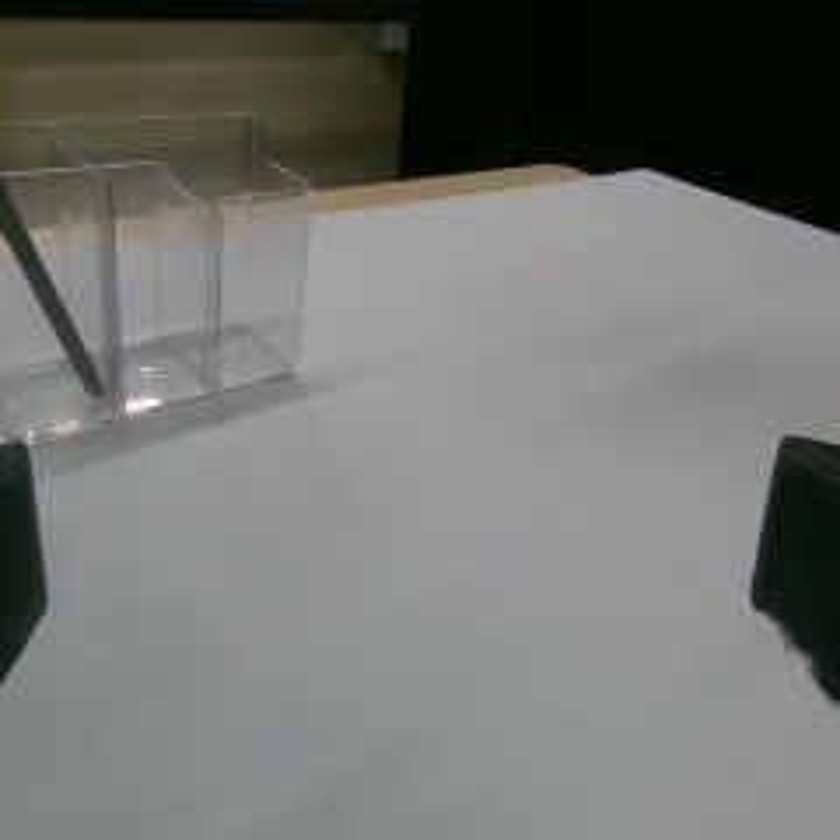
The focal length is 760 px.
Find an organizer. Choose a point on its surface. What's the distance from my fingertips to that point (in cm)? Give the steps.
Where the fingertips would meet: at (388, 470), depth ≈ 11.4 cm
Organizer: at (166, 215), depth ≈ 26.4 cm
Forward = object depth - fingertip depth = 26.4 - 11.4 = 15.0 cm
Right of the fingertips ≈ -6.4 cm
Down from the fingertips ≈ -7.9 cm
Distance = sqrt(forward^2 + right^2 + down^2) = sqrt(15.0^2 + (-6.4)^2 + (-7.9)^2) = 18.1 cm
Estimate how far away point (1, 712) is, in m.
0.191
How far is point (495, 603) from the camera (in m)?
0.237
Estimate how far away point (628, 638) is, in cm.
22.9
